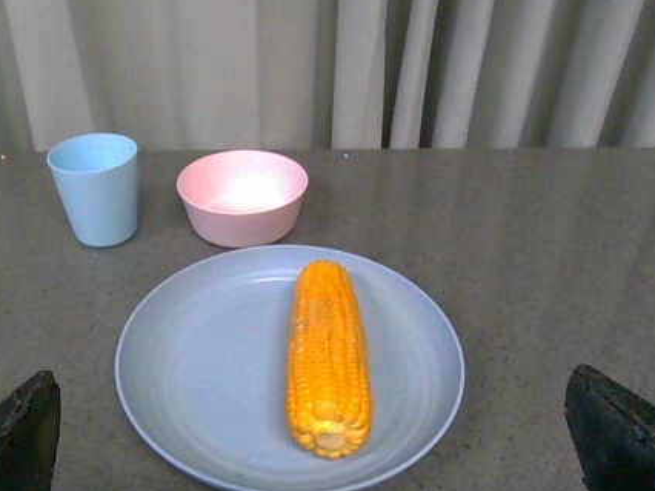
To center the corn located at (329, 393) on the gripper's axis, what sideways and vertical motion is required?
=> right 30 millimetres; down 171 millimetres
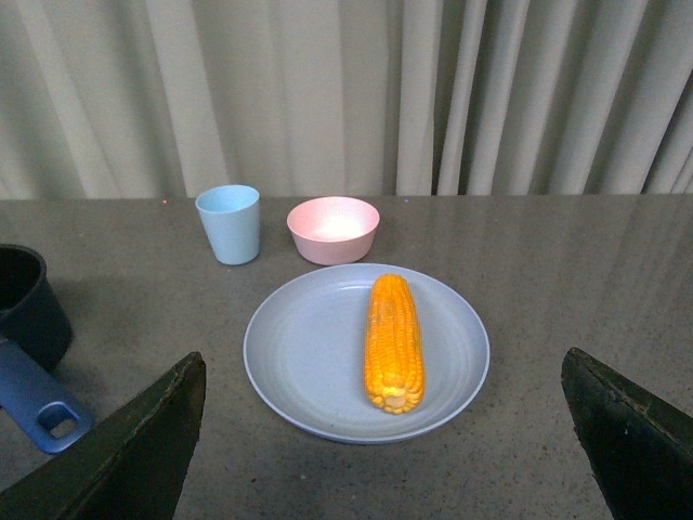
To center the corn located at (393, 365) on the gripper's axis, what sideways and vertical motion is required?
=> right 28 millimetres; down 169 millimetres
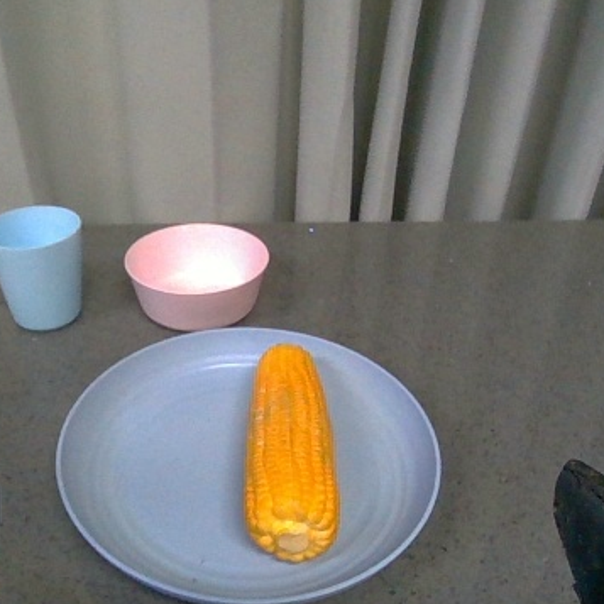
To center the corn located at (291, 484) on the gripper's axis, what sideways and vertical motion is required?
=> right 29 millimetres; down 170 millimetres
